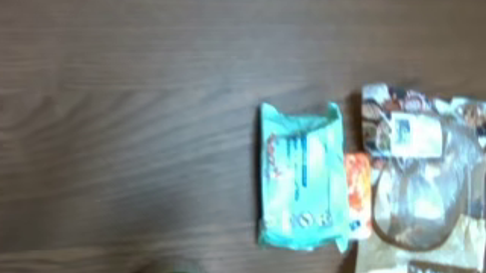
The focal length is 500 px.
What is the maximum extent of the teal packet at (302,155)?
1. 1.6cm
2. 6.0cm
3. 11.5cm
4. 3.1cm
Answer: 3
How wide must the gripper open to fit around the teal packet at (302,155)?
1. 7.1cm
2. 13.0cm
Answer: 1
